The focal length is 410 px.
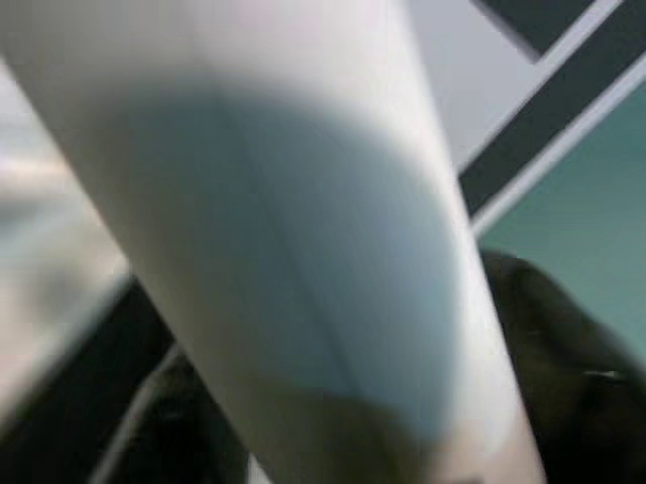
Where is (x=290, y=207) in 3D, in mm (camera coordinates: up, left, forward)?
(4, 5, 54)

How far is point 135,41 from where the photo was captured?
0.159 ft

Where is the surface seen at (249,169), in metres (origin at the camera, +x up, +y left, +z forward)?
(0.008, 0.010, 0.052)

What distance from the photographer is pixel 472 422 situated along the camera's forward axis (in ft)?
0.18

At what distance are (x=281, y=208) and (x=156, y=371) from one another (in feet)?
0.12

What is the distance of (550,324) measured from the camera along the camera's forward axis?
0.06 meters

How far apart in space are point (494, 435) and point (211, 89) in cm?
5.8

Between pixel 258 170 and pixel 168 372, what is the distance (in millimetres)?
37

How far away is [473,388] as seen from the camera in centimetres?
5.5

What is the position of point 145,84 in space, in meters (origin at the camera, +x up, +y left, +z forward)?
(0.018, 0.022, 0.050)

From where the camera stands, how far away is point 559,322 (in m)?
0.06

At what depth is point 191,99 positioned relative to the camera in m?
0.05

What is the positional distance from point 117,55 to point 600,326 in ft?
0.25

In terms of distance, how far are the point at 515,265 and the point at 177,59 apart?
62 millimetres

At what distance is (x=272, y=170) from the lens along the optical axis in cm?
5.2

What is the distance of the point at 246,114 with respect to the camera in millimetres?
51

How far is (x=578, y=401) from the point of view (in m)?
0.06
